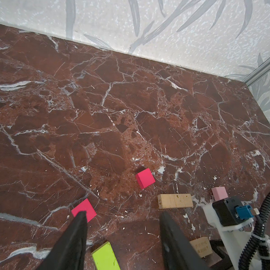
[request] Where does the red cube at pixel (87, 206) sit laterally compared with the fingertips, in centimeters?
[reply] 6.0 cm to the left, approximately.
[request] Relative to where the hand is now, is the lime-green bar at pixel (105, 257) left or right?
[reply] It's left for the lime-green bar at pixel (105, 257).
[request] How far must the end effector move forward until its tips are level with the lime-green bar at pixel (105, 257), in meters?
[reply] 0.067 m from the fingertips.
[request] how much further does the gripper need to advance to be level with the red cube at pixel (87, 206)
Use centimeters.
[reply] Looks like 11.5 cm.
